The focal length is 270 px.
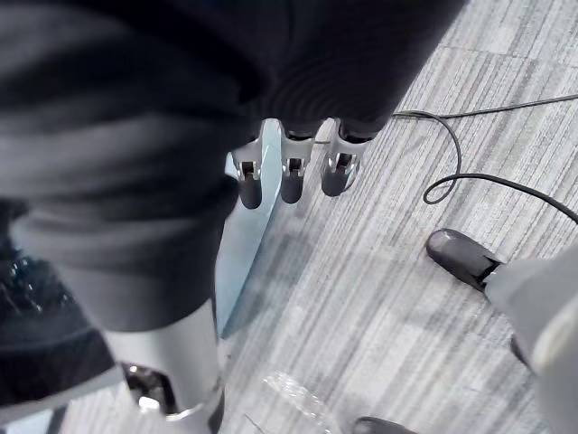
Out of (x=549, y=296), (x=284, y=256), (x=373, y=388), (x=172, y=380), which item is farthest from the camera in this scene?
(x=284, y=256)

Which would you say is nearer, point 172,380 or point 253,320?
point 172,380

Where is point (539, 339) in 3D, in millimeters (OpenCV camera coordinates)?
(243, 104, 250)

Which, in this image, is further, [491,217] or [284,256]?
[284,256]

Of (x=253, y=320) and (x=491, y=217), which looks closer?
(x=491, y=217)

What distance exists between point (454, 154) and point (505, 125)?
9.0 centimetres

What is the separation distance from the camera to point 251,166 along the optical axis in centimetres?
13.9

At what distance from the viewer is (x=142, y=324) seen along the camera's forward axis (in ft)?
0.180

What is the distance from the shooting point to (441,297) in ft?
1.699

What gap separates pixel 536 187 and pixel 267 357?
2.174 ft

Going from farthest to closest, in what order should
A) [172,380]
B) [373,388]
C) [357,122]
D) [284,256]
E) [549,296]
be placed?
[284,256]
[373,388]
[549,296]
[357,122]
[172,380]

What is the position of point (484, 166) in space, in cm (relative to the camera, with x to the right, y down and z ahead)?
(37.3, -11.4, 49.5)

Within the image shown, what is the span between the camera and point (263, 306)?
70.8 cm

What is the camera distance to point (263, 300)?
70.8 cm

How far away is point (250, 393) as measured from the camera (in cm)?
71.7

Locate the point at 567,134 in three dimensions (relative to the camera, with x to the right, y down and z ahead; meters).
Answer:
(0.479, -0.158, 0.440)

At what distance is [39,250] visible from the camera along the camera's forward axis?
47 millimetres

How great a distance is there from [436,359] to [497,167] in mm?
372

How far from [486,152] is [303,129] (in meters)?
0.535

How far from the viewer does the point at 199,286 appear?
0.061 metres

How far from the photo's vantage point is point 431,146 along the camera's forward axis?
1.761ft

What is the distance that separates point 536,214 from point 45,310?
2.569ft

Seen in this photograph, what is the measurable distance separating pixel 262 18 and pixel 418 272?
1.895 feet
